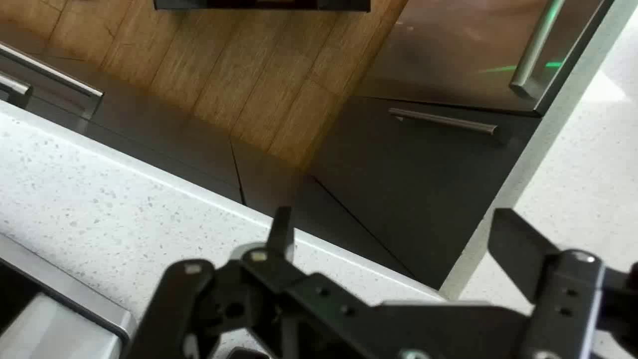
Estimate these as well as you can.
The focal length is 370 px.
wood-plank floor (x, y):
(239, 74)
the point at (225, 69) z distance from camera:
117.7 centimeters
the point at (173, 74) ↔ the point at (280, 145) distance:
40.5 centimeters
